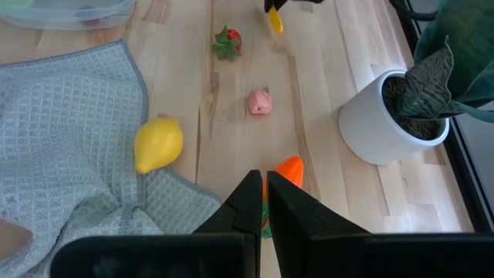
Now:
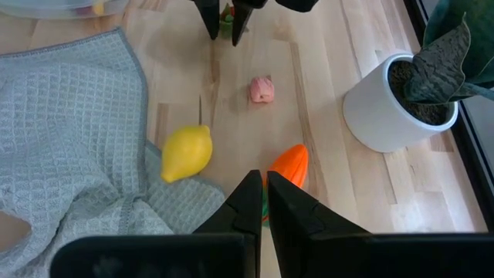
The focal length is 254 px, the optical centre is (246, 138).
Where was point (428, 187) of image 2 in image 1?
[421, 199]
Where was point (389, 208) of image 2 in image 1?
[382, 219]
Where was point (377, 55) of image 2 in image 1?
[373, 69]
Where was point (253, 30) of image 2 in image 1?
[252, 44]
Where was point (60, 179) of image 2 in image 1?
[62, 189]
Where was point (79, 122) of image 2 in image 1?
[81, 131]
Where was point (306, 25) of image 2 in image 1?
[303, 39]
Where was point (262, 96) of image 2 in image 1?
[259, 108]
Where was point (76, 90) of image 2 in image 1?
[78, 100]
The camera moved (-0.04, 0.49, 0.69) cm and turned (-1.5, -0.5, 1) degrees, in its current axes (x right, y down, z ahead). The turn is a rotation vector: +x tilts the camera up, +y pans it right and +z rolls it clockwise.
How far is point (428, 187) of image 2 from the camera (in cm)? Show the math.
In image 1: (421, 199)
Lens distortion: small
Without the rotation = (421, 199) rotated by (1.5, 0.5, -1) degrees = (424, 189)
Shift in x = 424 − 428 = -4 px, too small to triangulate
Depth ≈ 31.3 cm
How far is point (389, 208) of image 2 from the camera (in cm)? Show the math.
In image 1: (382, 219)
Lens distortion: small
Without the rotation = (382, 219) rotated by (1.5, 0.5, -1) degrees = (385, 210)
Shift in x = 385 − 389 = -4 px, too small to triangulate
Depth ≈ 28.8 cm
